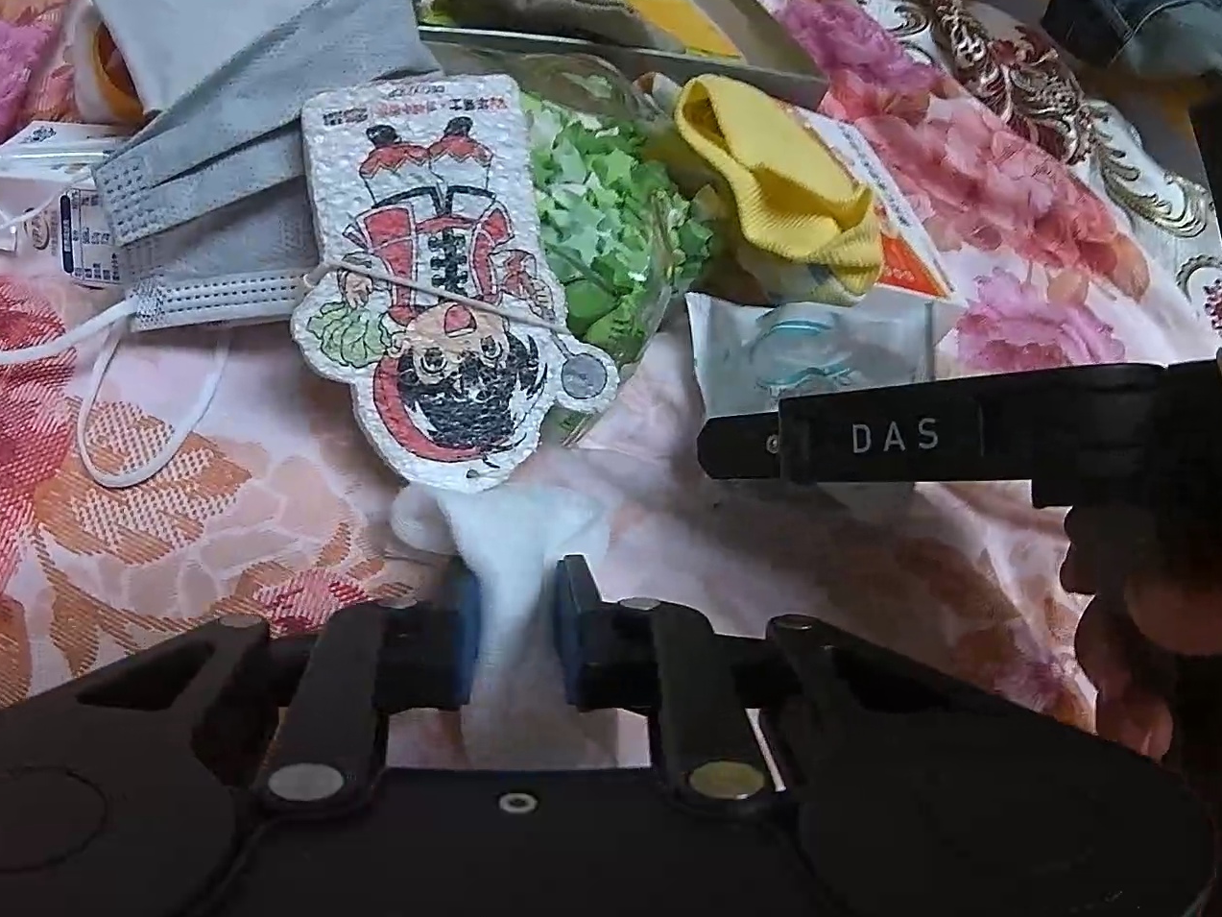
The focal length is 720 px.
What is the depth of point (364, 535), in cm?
17.0
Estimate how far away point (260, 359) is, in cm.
18.4
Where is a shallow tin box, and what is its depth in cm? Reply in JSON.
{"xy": [741, 20], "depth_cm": 40.1}
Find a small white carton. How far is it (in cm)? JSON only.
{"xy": [31, 193], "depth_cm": 17.7}
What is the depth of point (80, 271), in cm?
19.2
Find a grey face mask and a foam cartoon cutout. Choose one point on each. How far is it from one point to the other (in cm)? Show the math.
Grey face mask: pixel (223, 193), depth ~ 14.8 cm
Foam cartoon cutout: pixel (439, 279), depth ~ 16.0 cm
Difference in the image plane ~ 5.3 cm
Depth difference = 16.0 - 14.8 = 1.2 cm
Total distance = sqrt(difference in the image plane**2 + depth difference**2) = sqrt(5.3**2 + 1.2**2) = 5.4 cm
